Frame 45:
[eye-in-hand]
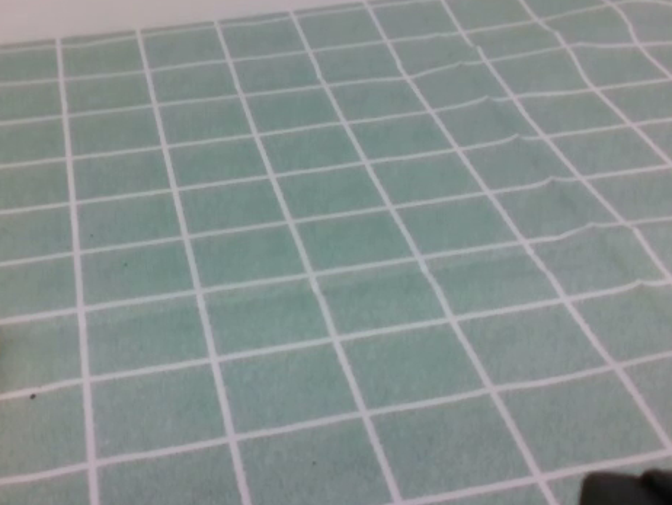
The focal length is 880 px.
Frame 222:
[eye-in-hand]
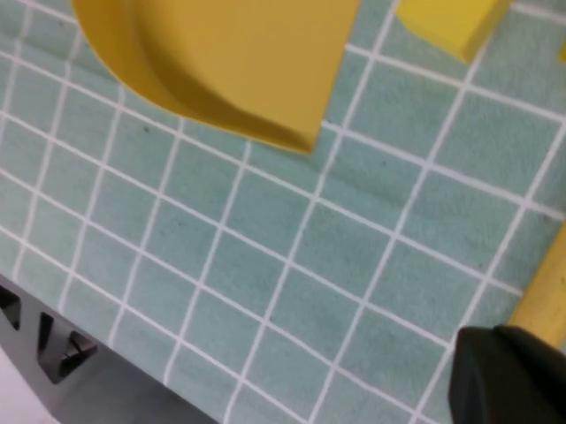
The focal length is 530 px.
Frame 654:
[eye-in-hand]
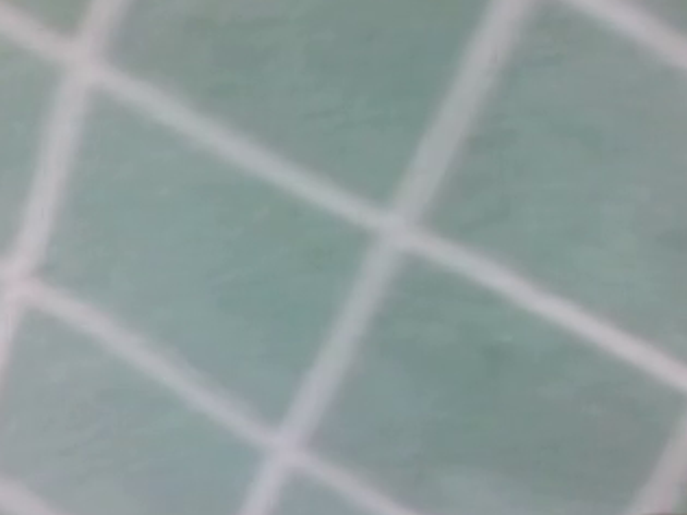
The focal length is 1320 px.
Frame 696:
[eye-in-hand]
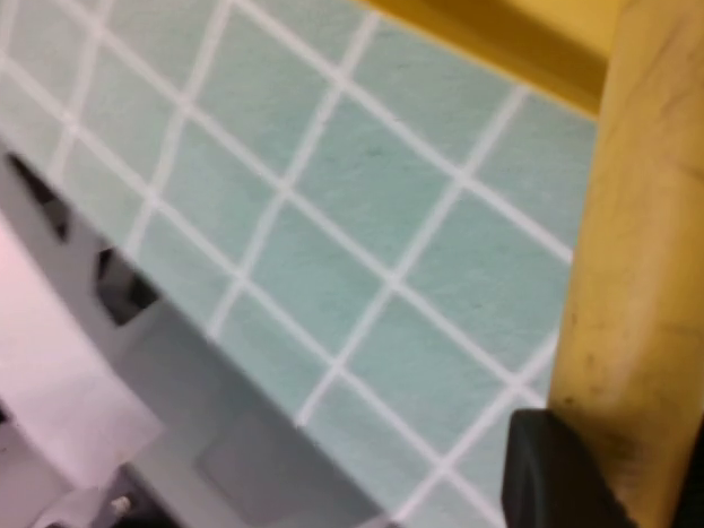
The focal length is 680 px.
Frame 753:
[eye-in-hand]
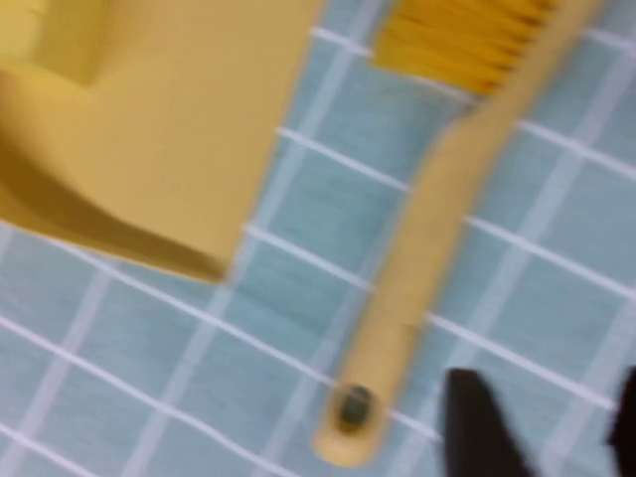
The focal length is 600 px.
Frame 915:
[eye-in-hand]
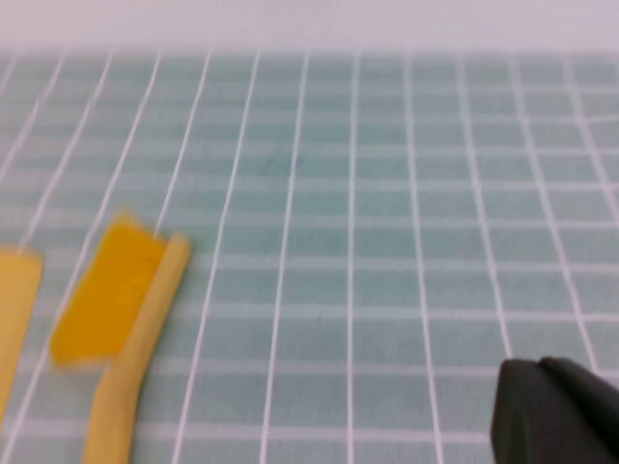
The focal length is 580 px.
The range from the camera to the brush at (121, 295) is 0.386 m.
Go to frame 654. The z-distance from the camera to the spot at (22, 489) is 0.219 m.
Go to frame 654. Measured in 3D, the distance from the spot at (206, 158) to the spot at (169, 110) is 0.008 m.
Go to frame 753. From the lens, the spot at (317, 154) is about 0.241 m away.
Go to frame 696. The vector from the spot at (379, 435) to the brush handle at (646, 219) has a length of 0.149 m.
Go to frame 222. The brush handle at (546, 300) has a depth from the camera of 0.236 m.
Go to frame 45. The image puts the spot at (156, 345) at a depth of 0.345 m.
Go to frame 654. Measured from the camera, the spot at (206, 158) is 0.185 m away.
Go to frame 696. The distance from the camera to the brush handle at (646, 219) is 0.102 m.
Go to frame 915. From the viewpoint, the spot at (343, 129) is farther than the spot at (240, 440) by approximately 0.178 m.
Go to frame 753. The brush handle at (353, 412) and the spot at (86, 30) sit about 0.186 m from each other.
